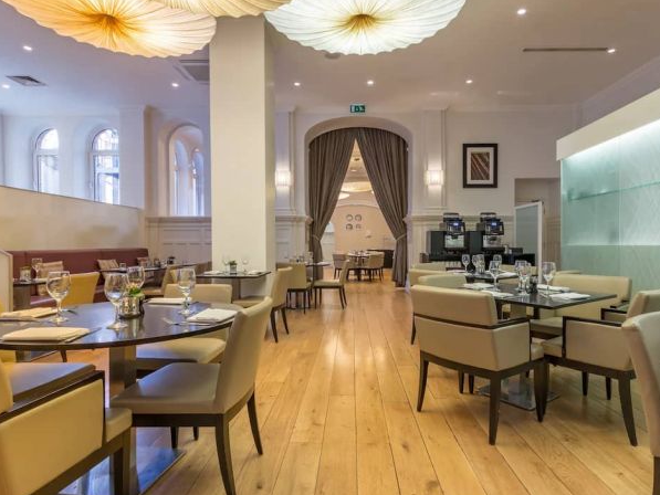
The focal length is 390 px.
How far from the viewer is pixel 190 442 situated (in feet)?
7.58

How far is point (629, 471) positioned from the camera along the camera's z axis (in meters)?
1.88

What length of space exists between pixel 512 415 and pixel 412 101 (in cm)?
669

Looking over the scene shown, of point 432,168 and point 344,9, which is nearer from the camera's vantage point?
point 344,9

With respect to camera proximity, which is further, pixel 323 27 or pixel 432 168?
pixel 432 168

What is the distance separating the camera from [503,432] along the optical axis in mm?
2309

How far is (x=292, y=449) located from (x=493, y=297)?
4.81ft

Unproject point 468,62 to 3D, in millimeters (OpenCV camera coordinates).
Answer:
(2205, -2940, 6149)

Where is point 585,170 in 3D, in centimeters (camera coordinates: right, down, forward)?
(311, -94, 464)

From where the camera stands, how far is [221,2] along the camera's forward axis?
8.35 ft

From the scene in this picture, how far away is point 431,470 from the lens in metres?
1.96

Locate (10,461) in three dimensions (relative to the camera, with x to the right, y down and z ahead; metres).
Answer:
(-0.85, 0.57, 1.10)

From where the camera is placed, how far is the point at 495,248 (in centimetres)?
695

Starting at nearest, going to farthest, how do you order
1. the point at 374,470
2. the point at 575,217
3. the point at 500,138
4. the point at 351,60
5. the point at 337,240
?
the point at 374,470 < the point at 575,217 < the point at 351,60 < the point at 500,138 < the point at 337,240

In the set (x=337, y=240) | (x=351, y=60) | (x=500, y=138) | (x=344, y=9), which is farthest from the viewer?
(x=337, y=240)

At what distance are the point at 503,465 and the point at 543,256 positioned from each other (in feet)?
21.8

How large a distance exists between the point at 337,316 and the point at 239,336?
435 centimetres

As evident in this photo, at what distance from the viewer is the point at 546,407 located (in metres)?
2.63

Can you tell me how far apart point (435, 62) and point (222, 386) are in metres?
6.08

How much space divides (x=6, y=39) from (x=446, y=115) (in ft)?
24.3

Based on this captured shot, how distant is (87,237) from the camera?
24.1 feet

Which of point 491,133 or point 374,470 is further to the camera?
point 491,133

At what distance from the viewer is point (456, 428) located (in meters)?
2.39
